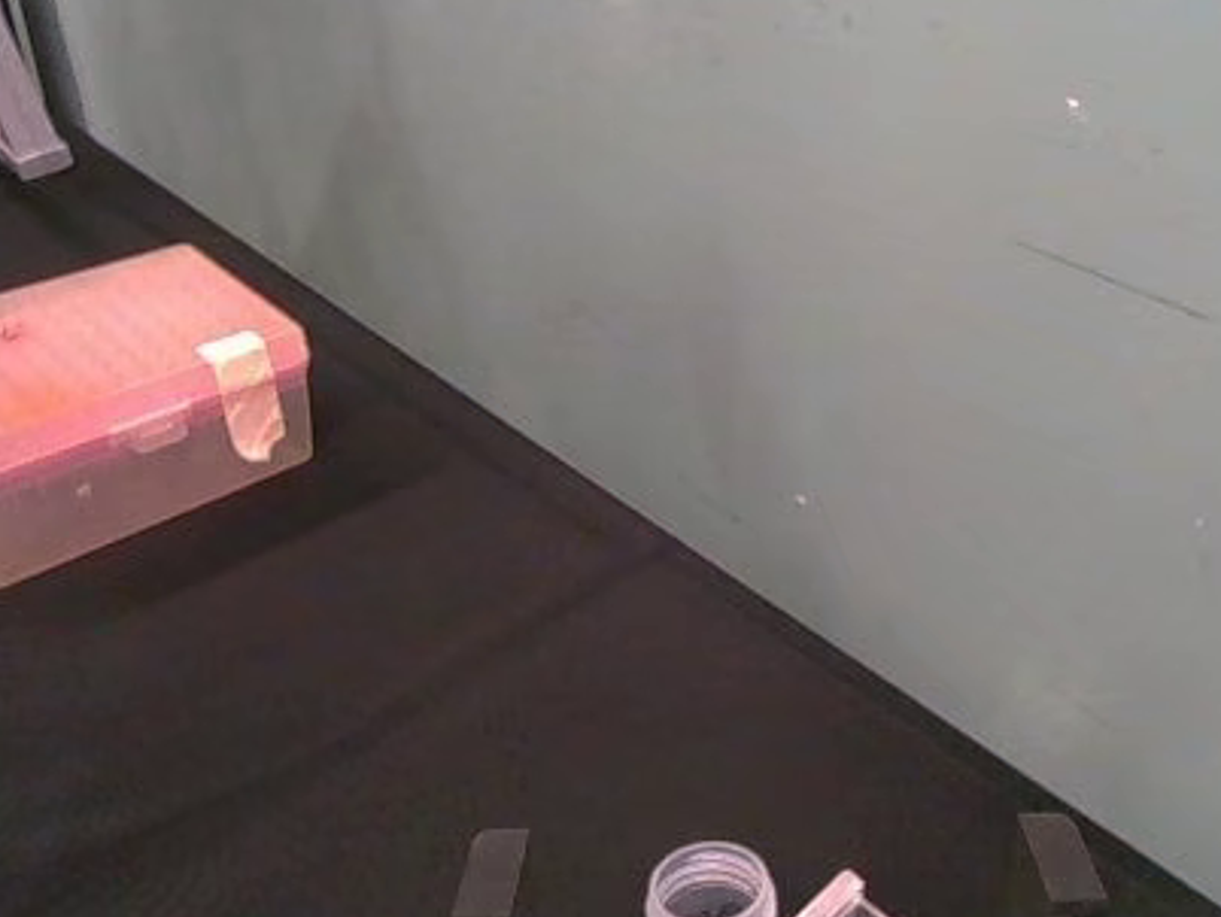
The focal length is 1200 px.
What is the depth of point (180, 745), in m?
0.328
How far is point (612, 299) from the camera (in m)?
0.949
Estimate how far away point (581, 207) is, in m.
0.924
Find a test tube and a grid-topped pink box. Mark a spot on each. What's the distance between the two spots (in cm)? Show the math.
Test tube: pixel (709, 897), depth ≈ 18.2 cm
Grid-topped pink box: pixel (68, 411), depth ≈ 35.4 cm
Gap in the image plane ≈ 20.8 cm
Depth gap = 35.4 - 18.2 = 17.2 cm
Straight-line distance = √(gap in the image plane² + depth gap²) = √(20.8² + 17.2²) = 27.0 cm
